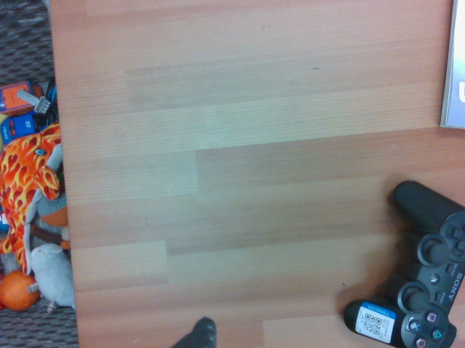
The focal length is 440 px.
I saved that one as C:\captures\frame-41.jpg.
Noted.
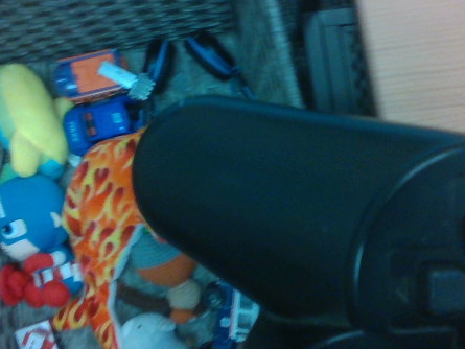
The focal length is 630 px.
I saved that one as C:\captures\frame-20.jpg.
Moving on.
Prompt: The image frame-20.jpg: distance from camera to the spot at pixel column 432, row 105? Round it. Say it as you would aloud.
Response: thirty-four centimetres

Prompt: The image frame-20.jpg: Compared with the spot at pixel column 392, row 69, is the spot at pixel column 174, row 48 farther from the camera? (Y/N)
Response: Y

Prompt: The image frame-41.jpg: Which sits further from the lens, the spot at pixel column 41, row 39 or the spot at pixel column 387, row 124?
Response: the spot at pixel column 41, row 39

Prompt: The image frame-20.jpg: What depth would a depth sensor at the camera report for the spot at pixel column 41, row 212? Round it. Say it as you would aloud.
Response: seventy centimetres

